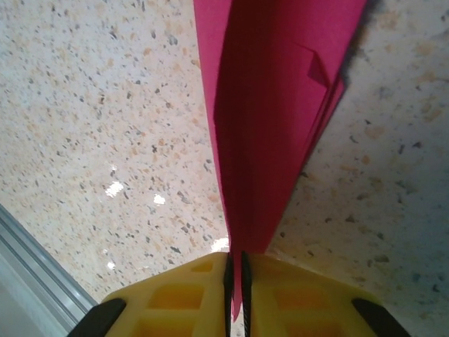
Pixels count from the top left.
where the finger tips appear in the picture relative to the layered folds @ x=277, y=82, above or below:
below
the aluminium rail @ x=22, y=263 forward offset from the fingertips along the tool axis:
14 centimetres
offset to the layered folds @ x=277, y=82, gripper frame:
right 1 centimetre, up 5 centimetres, forward 1 centimetre
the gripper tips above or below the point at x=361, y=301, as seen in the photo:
above
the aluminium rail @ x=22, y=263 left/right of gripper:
left
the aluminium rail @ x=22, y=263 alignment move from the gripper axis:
left 20 centimetres, down 14 centimetres
